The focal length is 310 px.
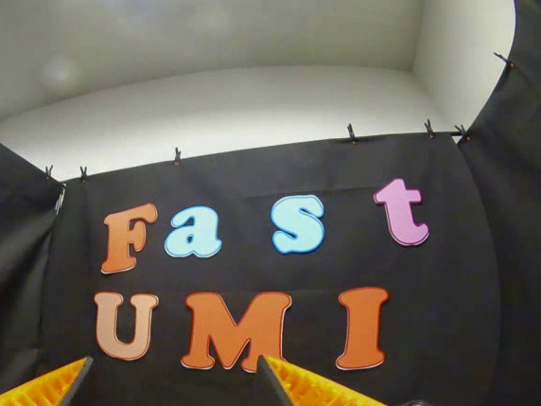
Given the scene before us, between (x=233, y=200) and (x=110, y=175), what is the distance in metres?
0.775

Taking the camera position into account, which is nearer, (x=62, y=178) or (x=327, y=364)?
(x=327, y=364)

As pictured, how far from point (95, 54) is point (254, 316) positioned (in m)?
2.735

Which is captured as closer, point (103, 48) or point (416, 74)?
point (103, 48)

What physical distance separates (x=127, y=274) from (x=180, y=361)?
47.4cm

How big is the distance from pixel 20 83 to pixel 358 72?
331.2cm

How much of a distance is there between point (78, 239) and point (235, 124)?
1475 millimetres

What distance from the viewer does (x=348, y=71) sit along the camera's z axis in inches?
104.72

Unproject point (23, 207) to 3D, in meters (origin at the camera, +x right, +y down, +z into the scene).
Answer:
(-1.201, -0.003, 1.179)

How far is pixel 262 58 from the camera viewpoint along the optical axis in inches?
102.40

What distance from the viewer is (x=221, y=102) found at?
2414 millimetres

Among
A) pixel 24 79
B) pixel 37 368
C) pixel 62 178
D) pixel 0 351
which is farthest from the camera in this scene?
pixel 24 79

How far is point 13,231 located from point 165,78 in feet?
7.369

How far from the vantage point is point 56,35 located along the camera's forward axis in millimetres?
1822

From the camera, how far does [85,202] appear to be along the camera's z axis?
1432 mm

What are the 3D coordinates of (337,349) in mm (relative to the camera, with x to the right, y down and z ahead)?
(248, 524, 894)

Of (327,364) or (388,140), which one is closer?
(327,364)

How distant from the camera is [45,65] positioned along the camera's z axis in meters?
2.088

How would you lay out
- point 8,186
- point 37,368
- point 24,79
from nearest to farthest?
point 37,368
point 8,186
point 24,79

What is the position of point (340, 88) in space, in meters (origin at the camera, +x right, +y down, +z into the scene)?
(0.667, -1.122, 2.496)

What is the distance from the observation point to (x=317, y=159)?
1356 millimetres

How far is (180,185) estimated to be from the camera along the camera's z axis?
1.386 meters

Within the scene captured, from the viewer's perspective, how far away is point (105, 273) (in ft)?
3.806
